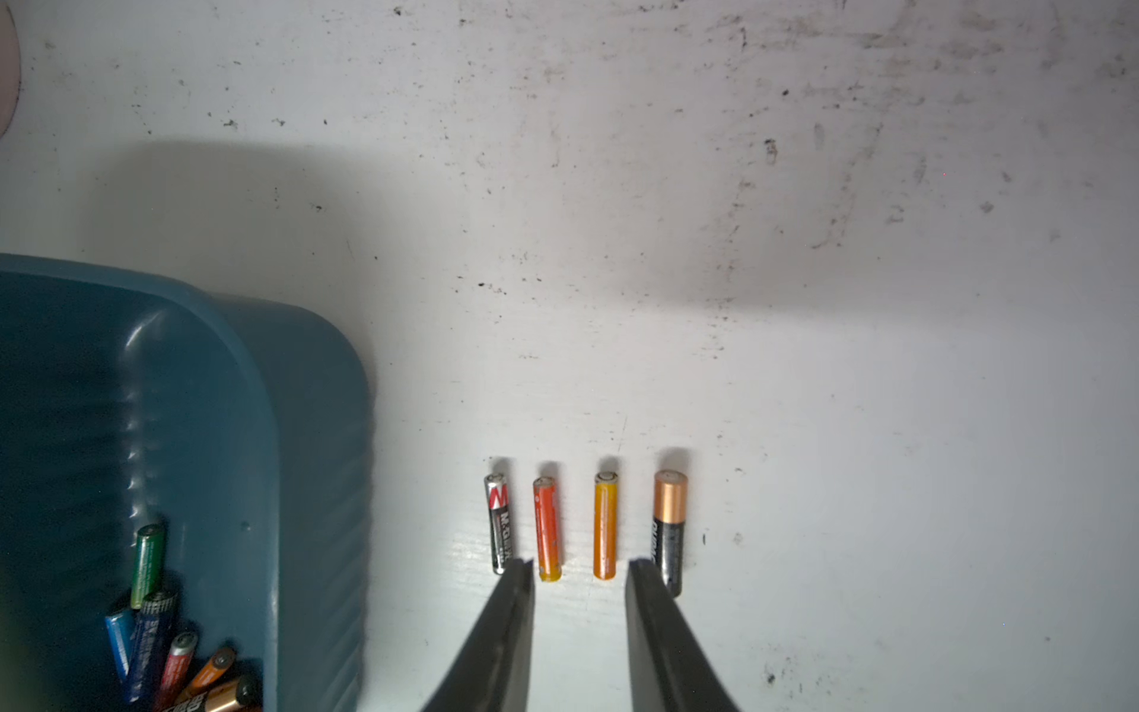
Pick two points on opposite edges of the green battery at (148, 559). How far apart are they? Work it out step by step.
Actual size ≈ 3.7 cm
Opposite edges: (145, 598), (152, 524)
Size in pixels = √((152 − 145)² + (598 − 524)²) = 74 px
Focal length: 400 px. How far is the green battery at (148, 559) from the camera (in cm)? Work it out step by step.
Depth = focal length × actual size ÷ size in pixels = 400 × 3.7 ÷ 74 = 20.0 cm
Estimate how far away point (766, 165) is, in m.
0.157
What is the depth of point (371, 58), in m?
0.175
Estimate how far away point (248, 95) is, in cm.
18.5
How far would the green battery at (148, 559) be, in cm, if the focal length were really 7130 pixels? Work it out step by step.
Depth = focal length × actual size ÷ size in pixels = 7130 × 3.7 ÷ 74 = 356.5 cm
